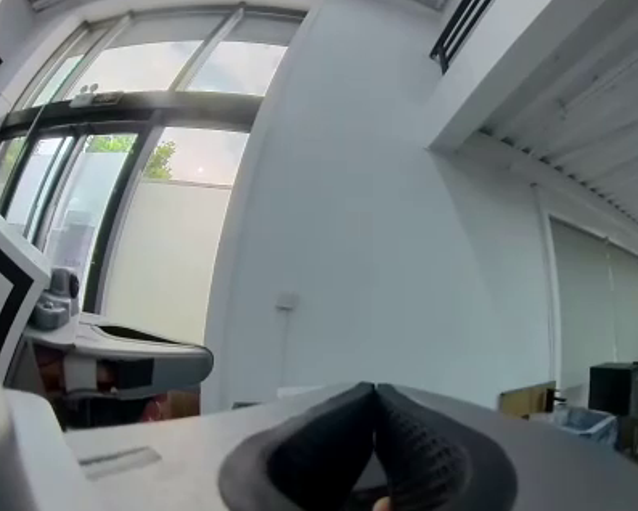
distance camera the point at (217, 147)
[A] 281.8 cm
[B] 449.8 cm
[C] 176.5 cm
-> [C]
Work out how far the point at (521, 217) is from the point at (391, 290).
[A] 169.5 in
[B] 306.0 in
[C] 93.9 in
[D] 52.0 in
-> [D]
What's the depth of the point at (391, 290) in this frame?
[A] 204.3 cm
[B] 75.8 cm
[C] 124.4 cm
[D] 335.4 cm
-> [C]
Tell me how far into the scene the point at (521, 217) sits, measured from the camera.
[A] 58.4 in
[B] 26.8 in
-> [A]
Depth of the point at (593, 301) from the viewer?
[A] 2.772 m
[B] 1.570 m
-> [B]
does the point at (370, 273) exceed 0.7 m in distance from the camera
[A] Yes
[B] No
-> [A]
